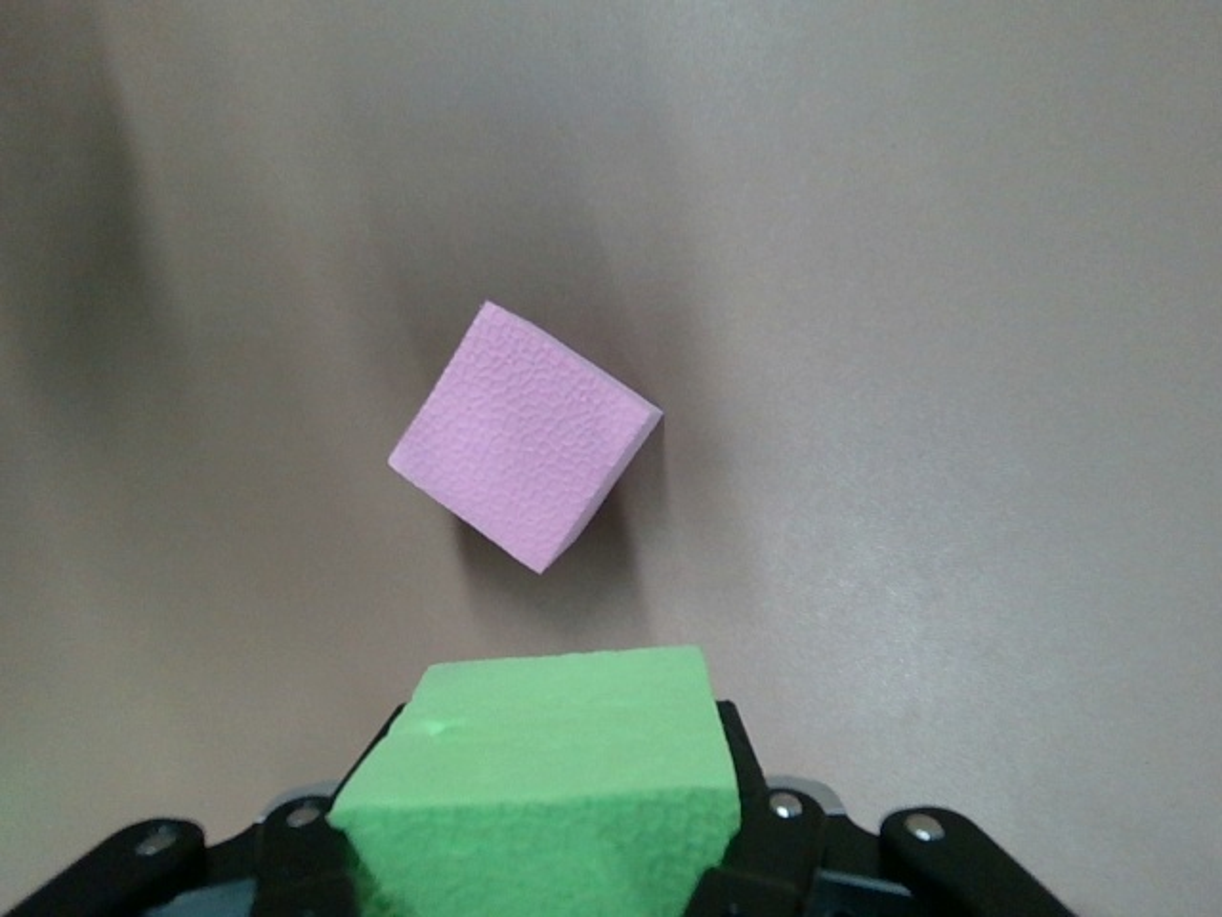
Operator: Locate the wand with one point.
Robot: not visible
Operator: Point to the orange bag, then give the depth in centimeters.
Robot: not in the image
Operator: Where in the image can you see the green block?
Robot: (545, 765)
Operator: Find the pink block. Give the pixel, then the depth in centimeters.
Robot: (526, 434), 22.3 centimetres
